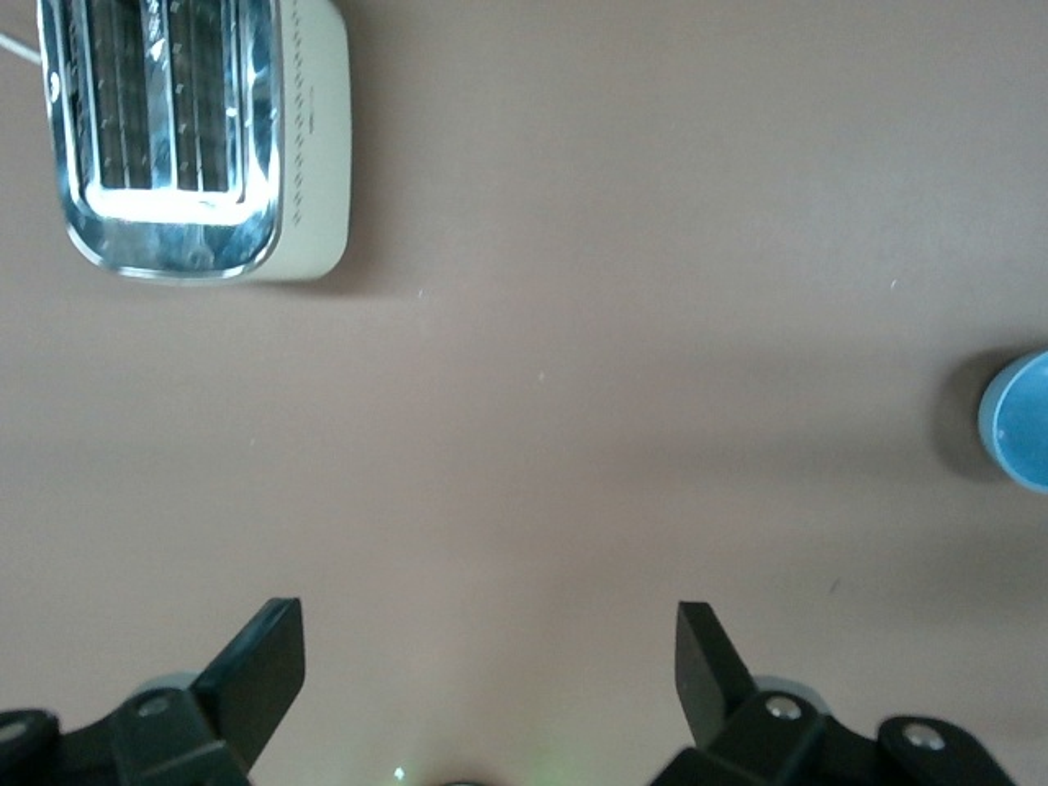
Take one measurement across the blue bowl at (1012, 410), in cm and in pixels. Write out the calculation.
Actual span ≈ 10.4 cm
Edge pixels: (1013, 364), (1013, 478)
Span in pixels = 478 − 364 = 114 px
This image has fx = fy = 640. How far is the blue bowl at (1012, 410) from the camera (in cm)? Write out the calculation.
Distance = focal length × actual span ÷ span in pixels = 640 × 10.4 ÷ 114 = 58.4 cm
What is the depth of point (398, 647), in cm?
67.3
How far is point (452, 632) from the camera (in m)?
0.668
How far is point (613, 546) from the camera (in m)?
0.647
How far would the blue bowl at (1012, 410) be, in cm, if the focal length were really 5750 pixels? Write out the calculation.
Distance = focal length × actual span ÷ span in pixels = 5750 × 10.4 ÷ 114 = 524.6 cm
